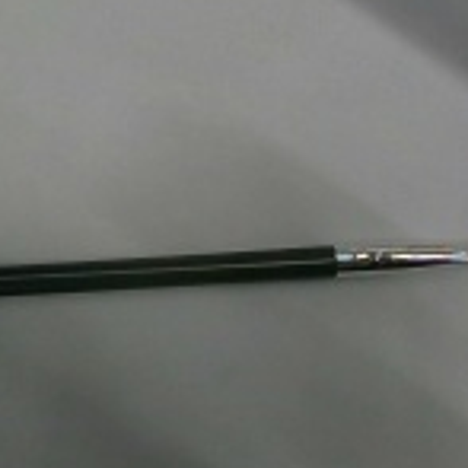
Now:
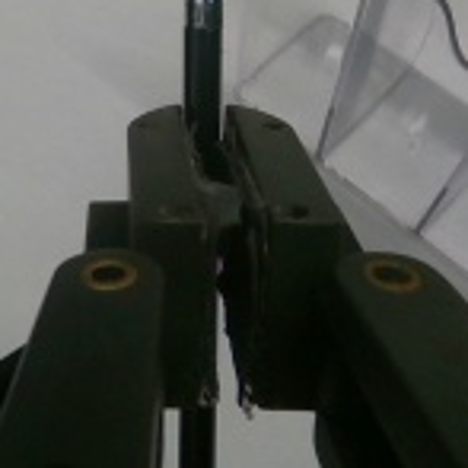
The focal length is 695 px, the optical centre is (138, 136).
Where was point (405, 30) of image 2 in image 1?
out of view
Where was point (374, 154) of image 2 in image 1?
out of view
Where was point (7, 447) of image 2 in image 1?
on the gripper
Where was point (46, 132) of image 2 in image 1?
out of view
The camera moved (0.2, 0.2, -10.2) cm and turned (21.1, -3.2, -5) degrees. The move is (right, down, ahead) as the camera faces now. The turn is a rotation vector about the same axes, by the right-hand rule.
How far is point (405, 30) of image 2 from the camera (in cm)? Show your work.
Match in image 1: out of view, so can't triangulate
Estimated depth: about 17.2 cm
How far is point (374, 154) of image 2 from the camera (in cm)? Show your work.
Match in image 1: out of view, so can't triangulate
Estimated depth: about 24.8 cm
